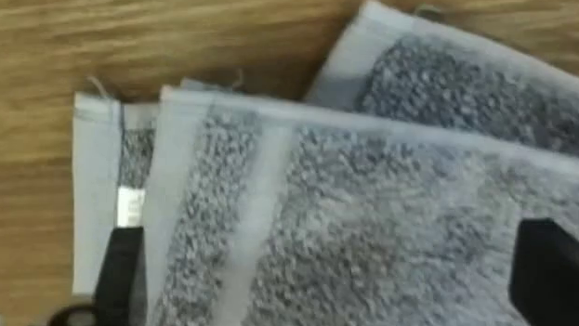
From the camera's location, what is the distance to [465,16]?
0.20 meters

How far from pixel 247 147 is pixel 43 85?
67 mm

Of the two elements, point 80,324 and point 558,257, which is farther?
point 558,257

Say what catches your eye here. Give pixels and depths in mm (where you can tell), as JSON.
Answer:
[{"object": "stray thread", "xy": [98, 84]}, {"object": "smooth pale band", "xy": [253, 238]}, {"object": "small white tag", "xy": [131, 207], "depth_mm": 218}]

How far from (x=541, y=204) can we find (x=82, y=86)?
0.14 metres

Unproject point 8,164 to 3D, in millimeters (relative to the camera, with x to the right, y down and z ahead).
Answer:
(-93, 1, 217)

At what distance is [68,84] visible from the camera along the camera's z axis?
207 millimetres

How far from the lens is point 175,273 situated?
0.712 feet

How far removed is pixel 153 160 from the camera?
208 mm

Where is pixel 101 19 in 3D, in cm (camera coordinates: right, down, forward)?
(-5.6, -4.3, 19.9)

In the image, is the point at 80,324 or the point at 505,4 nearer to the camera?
the point at 80,324

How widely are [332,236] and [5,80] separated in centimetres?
11.3

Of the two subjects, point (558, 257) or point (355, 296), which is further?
point (355, 296)

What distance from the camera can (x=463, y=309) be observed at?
0.715 feet

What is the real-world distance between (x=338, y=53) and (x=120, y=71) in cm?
6.6

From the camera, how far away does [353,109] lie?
20.6 centimetres

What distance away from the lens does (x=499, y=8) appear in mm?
195

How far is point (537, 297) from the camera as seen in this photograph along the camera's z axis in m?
0.16
